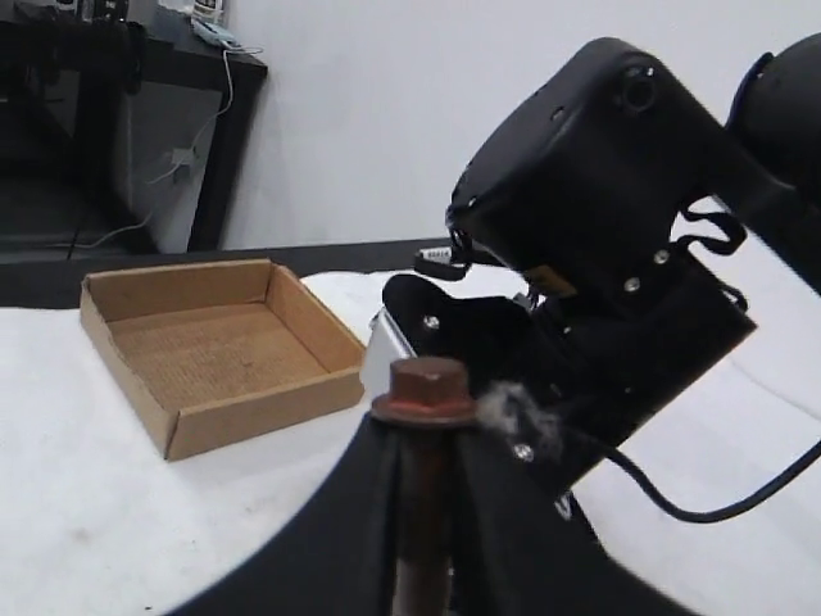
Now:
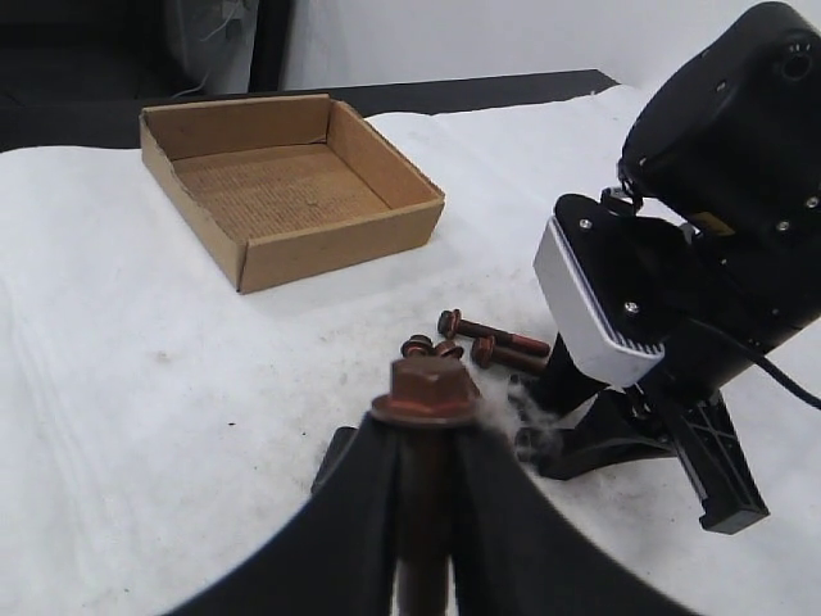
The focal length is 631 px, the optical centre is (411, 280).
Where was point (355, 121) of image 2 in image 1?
[294, 284]
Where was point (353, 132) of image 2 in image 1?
[291, 295]
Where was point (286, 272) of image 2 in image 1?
[216, 439]
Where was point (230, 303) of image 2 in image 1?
[156, 472]
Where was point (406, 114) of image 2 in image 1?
[343, 274]
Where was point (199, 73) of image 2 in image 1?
[143, 212]
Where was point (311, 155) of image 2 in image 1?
[249, 315]
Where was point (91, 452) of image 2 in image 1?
out of view
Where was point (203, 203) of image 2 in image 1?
[138, 365]
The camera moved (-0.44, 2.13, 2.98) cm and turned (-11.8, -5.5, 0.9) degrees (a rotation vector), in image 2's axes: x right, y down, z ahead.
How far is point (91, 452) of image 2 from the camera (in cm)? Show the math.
Same point in image 1: out of view, so can't triangulate
Estimated depth ≈ 28.2 cm
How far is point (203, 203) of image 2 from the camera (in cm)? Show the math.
Same point in image 1: (138, 365)
Lens distortion: small
Without the rotation = (138, 365) rotated by (11.8, 5.5, -0.9) degrees = (209, 237)
Parallax in y = 237 - 203 = 34 px
Pixels from centre = 237 - 280 = -43 px
Depth = (focal length × move down - pixels from centre × move ahead) / parallax = (631 × 2.13 - (-43) × 2.98) / 34 = (1344.03 - (-128.14)) / 34 = 1472.17 / 34 = 43.3 cm
